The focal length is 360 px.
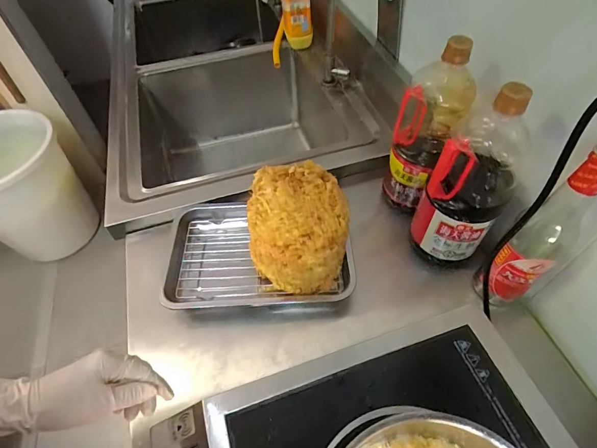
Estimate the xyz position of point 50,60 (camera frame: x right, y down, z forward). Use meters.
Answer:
(-1.000, -0.658, 1.449)

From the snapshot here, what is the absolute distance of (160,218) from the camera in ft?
2.271

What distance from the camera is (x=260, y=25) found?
148.5cm

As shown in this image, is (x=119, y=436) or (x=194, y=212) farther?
(x=119, y=436)

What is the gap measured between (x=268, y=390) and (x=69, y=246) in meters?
1.472

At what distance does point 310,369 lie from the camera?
0.405m

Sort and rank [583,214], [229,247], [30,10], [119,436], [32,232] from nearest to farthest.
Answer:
[583,214]
[229,247]
[119,436]
[32,232]
[30,10]

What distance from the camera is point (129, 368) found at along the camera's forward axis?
1.216 feet

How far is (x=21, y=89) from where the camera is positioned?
1438 mm

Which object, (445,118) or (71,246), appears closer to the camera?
(445,118)

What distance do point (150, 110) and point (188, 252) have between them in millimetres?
809

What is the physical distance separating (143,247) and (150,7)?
1271 millimetres

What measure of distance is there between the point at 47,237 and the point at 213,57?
3.262ft

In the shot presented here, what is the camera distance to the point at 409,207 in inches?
25.93

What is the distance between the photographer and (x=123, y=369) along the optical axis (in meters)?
0.367

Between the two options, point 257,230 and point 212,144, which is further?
point 212,144

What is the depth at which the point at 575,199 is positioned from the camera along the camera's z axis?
40.6 cm

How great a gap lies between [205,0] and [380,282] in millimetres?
1276

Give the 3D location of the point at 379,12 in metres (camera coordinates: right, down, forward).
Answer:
(0.176, -0.457, 0.776)

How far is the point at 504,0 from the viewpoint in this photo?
1.971 ft

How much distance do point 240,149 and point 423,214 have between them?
857 millimetres

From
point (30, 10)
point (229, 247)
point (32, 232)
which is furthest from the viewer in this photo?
point (30, 10)

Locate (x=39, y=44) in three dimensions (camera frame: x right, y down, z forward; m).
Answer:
(-1.005, -0.695, 1.391)
